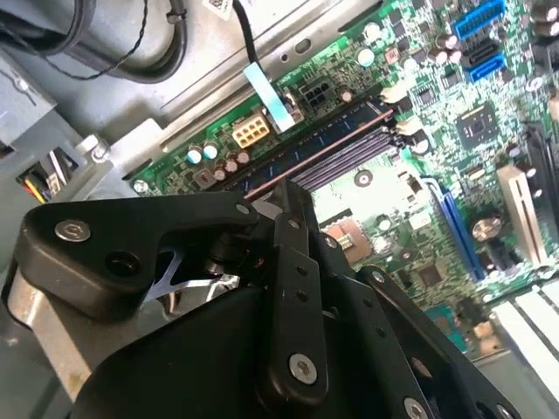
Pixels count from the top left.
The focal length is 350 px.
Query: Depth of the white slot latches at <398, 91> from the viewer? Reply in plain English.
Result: Depth: 17.1 cm.
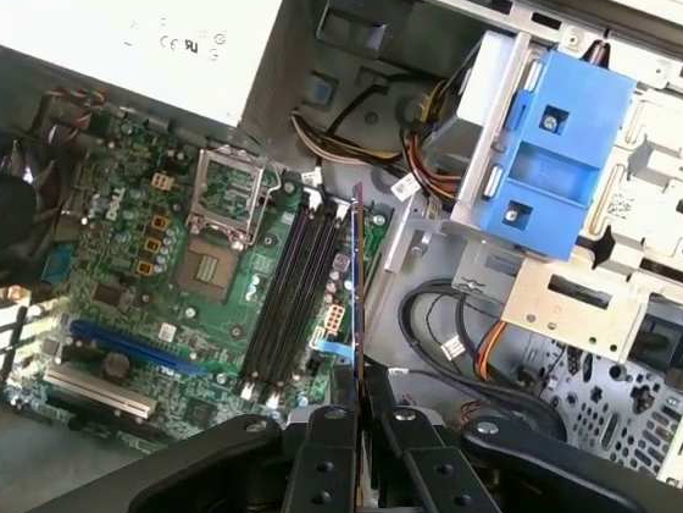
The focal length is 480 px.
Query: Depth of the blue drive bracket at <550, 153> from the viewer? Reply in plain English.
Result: Depth: 21.1 cm.
